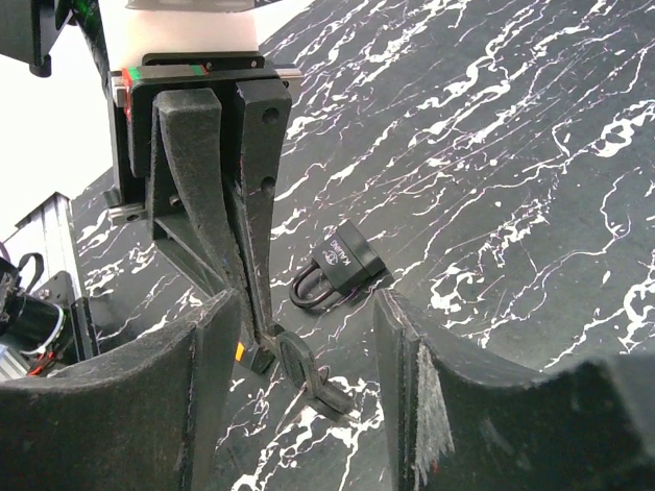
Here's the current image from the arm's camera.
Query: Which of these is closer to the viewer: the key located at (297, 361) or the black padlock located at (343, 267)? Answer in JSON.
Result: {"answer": "key"}
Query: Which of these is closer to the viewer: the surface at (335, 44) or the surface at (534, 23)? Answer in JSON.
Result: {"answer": "surface at (534, 23)"}
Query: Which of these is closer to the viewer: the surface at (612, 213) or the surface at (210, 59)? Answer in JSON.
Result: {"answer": "surface at (210, 59)"}
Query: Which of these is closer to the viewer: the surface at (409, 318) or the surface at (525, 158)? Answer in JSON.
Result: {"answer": "surface at (409, 318)"}
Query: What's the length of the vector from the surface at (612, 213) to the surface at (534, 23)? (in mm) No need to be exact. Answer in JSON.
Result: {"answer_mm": 270}
